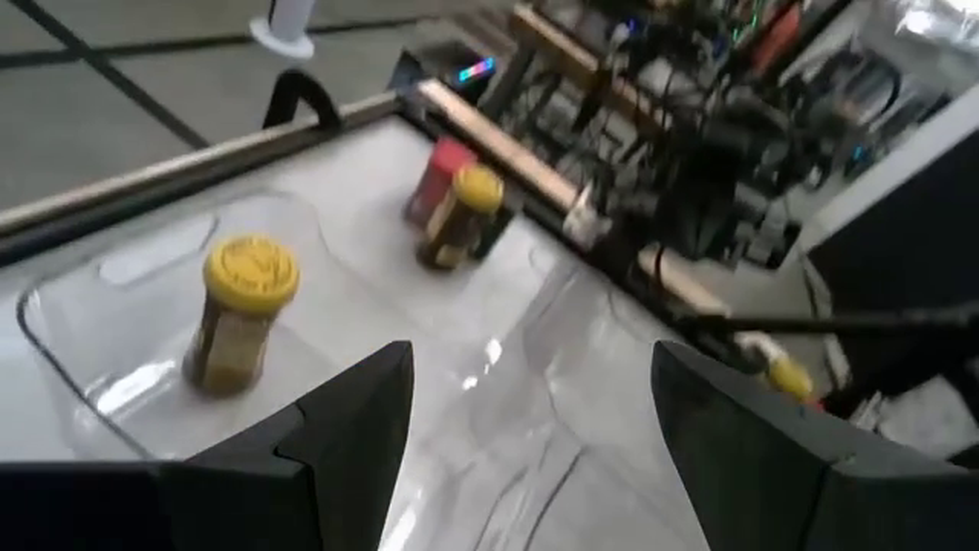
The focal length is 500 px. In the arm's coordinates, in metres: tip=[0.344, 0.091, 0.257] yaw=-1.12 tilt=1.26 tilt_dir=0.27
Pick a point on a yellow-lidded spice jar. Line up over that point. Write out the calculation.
Yellow-lidded spice jar: pixel (237, 306)
Going straight down, the gripper lands: below the picture
Offset right in the picture ≈ -0.083 m
Offset up in the picture ≈ 0.119 m
Picture right, in the arm's axes = (cos(yaw), sin(yaw)) = (cos(-1.12), sin(-1.12)) = (0.436, -0.900)
Picture up, in the arm's axes = (-sin(yaw), cos(yaw)) = (0.900, 0.436)
Move = offset right × picture right + offset up × picture up = -0.083 × (0.436, -0.900) + 0.119 × (0.900, 0.436) = (0.071, 0.127) m
New position = tip + move = (0.344, 0.091) + (0.071, 0.127) = (0.415, 0.218) m
Distance to move = √(0.071² + 0.127²) = 0.145 m
Lined up before moving (within 0.02 m)? 0.145 ≥ 0.02, so no
